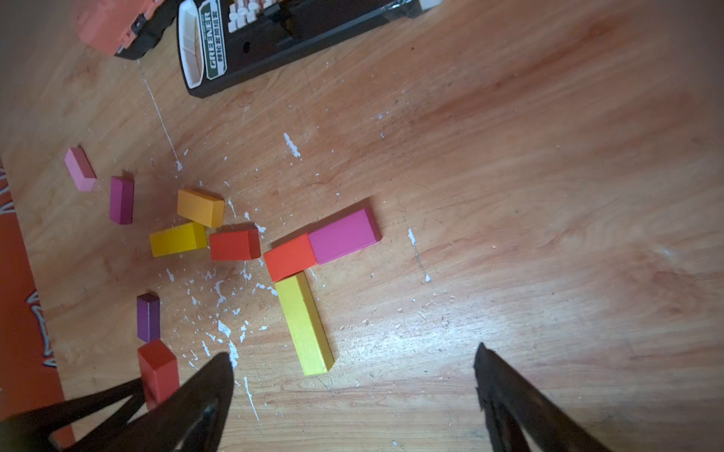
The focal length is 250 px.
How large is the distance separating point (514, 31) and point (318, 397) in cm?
33.3

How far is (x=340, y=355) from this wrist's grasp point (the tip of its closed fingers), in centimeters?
16.6

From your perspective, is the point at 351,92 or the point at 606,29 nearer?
the point at 606,29

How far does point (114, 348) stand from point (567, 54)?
2.170 feet

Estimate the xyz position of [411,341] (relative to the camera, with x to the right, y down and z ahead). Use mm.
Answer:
(48, 94, 214)

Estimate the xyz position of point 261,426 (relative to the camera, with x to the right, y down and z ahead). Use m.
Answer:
(-0.110, 0.226, 0.299)

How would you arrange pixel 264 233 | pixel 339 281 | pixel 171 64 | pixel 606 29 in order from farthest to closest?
pixel 171 64 → pixel 264 233 → pixel 339 281 → pixel 606 29

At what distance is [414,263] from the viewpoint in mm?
207

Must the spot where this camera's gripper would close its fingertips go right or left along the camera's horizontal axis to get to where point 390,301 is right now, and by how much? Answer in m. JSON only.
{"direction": "right", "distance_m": 0.030}

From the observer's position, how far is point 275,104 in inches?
9.98

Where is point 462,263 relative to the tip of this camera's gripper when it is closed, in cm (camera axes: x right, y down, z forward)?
(8.1, -2.1, 9.7)

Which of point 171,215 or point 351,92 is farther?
point 171,215

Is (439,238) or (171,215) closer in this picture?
(439,238)

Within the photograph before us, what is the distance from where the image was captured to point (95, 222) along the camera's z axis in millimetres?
412

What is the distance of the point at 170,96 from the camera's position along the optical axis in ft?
1.04

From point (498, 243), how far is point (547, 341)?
6.9 cm

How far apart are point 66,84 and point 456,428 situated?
707 mm

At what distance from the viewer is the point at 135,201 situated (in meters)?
0.36

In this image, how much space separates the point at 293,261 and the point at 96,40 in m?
0.32

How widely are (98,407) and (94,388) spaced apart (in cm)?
42.3

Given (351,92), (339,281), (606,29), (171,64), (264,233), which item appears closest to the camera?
(606,29)

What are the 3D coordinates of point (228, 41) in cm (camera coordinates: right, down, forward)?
(-12.5, -16.5, 25.1)

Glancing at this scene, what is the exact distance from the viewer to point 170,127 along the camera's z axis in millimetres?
323

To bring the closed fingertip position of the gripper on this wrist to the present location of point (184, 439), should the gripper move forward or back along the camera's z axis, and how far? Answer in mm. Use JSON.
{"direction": "back", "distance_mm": 25}

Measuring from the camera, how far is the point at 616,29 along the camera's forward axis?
0.481ft

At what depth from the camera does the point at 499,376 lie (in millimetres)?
82

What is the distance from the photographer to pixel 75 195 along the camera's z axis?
1.418ft
